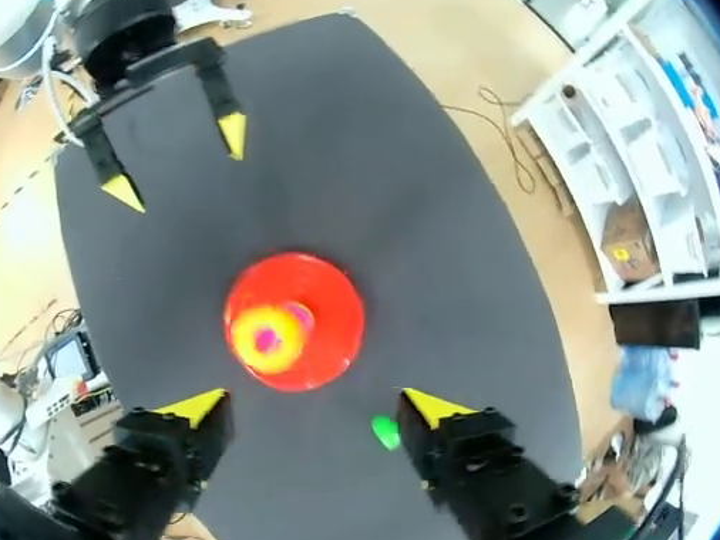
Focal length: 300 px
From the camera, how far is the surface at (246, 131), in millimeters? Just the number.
391
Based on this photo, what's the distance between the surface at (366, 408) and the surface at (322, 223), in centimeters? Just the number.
25.4
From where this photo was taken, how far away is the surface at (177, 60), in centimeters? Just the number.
16.0
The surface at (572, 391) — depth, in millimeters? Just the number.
434
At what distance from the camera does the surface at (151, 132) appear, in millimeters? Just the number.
365
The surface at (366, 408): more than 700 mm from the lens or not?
no
